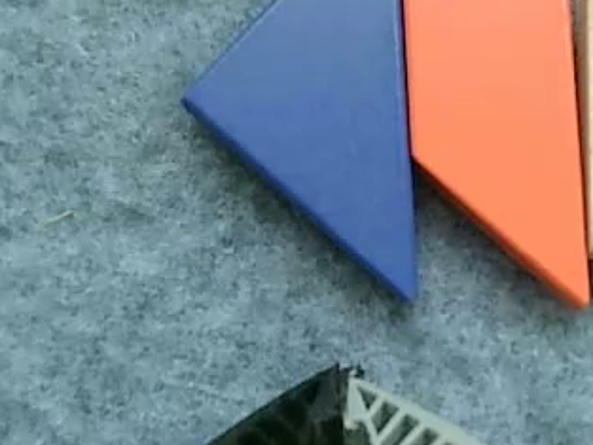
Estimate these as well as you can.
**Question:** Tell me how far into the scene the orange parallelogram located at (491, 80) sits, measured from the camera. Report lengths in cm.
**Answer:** 12.6

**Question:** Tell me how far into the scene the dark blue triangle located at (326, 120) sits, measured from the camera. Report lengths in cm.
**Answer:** 12.8

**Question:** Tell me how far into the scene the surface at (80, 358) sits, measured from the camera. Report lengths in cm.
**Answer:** 13.8

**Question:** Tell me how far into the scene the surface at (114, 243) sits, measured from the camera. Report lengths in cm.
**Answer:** 14.0

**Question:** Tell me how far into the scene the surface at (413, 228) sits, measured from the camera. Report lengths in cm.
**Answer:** 12.5

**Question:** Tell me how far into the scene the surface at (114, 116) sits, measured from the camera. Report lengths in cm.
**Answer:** 14.3

